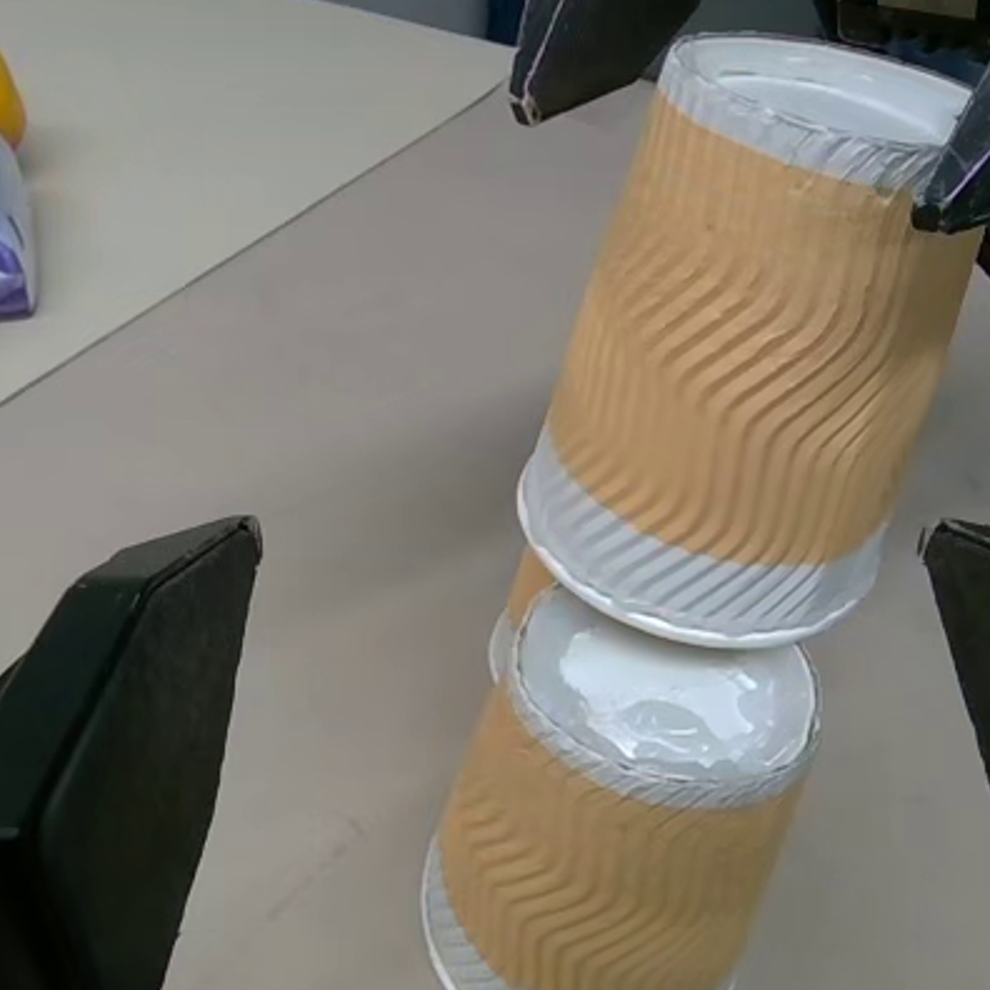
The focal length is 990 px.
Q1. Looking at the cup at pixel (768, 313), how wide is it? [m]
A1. ~0.054 m

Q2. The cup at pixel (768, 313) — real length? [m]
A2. ~0.093 m

